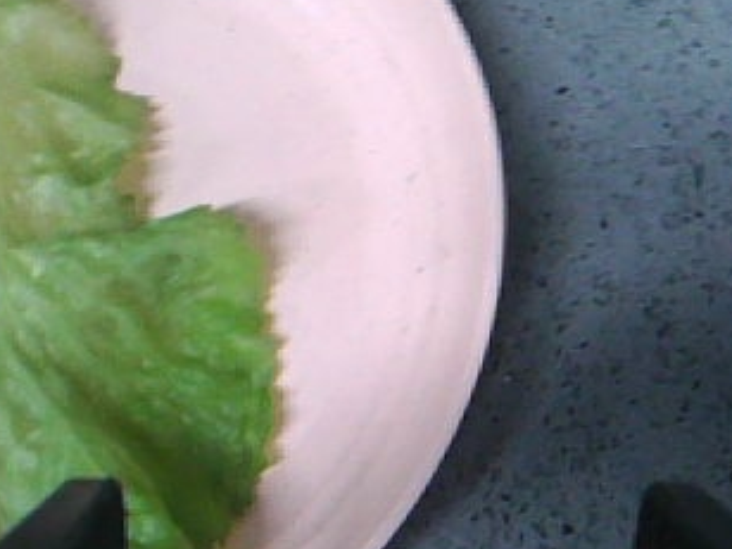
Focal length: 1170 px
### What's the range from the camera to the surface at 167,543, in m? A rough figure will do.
Looks like 0.23 meters.

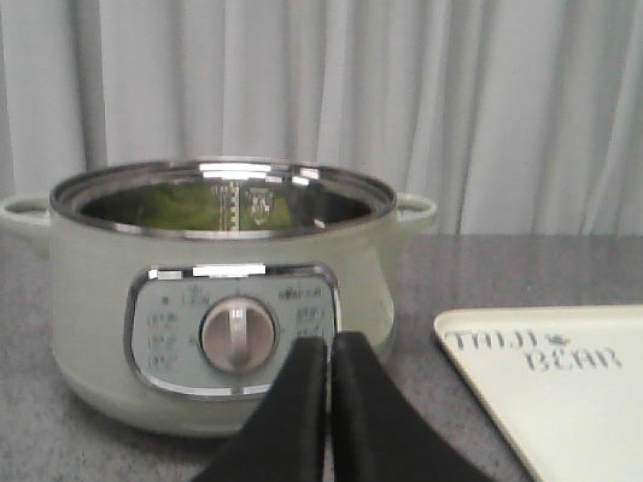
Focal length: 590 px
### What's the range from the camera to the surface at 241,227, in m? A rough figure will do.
Looks like 0.54 meters.

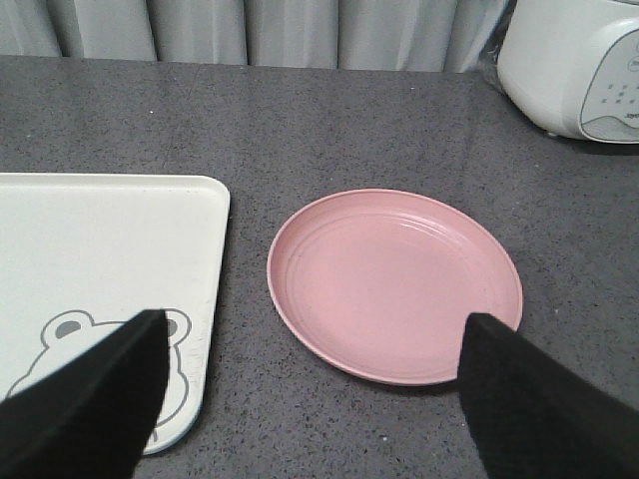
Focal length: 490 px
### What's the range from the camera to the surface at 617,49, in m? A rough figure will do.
Looks like 0.49 meters.

